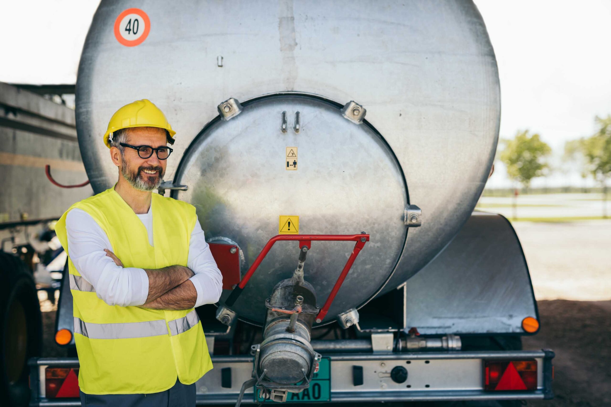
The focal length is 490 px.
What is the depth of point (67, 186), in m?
2.439
